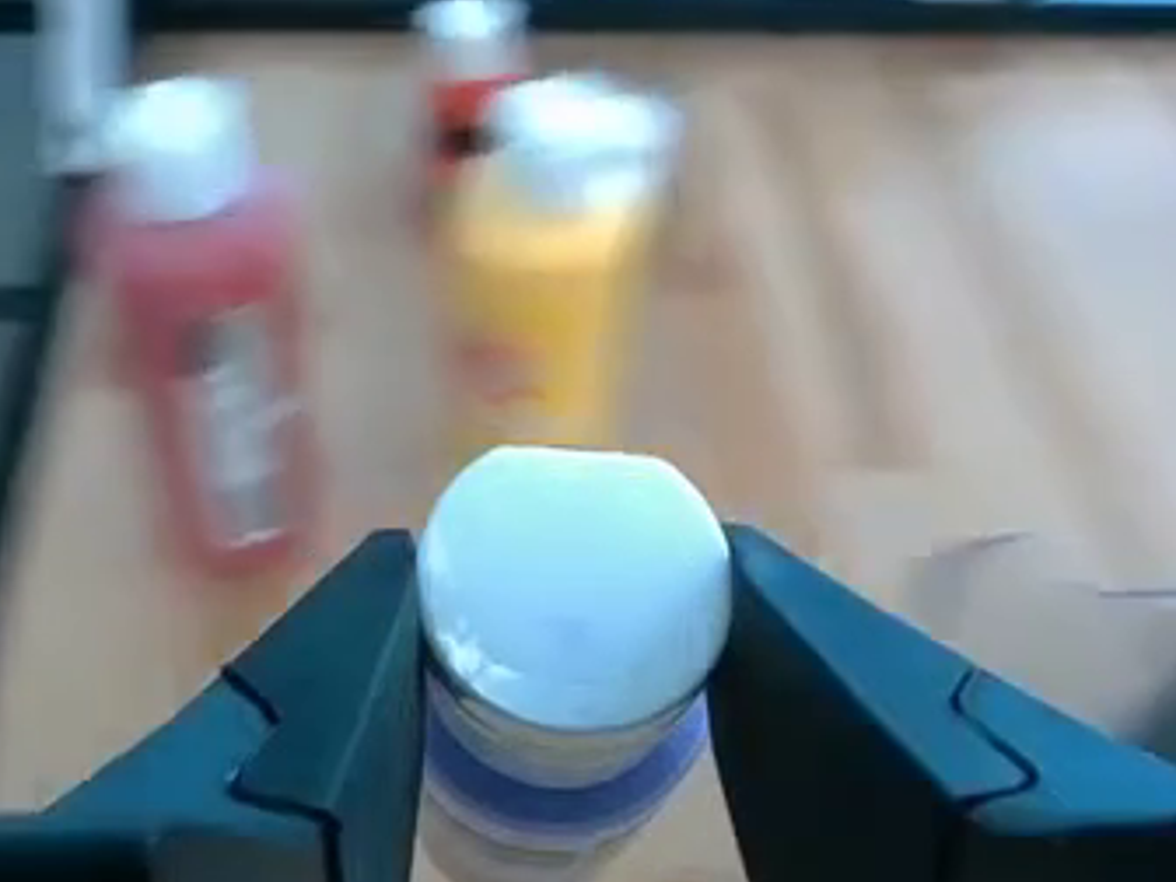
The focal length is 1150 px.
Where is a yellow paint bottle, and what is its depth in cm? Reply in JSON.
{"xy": [558, 197], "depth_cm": 27.4}
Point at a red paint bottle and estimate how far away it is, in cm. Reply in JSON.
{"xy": [197, 222], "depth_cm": 26.8}
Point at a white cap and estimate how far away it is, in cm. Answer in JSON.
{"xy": [572, 537], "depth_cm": 9.2}
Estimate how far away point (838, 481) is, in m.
0.401
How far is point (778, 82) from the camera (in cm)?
56.0
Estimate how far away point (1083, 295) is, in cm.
46.6
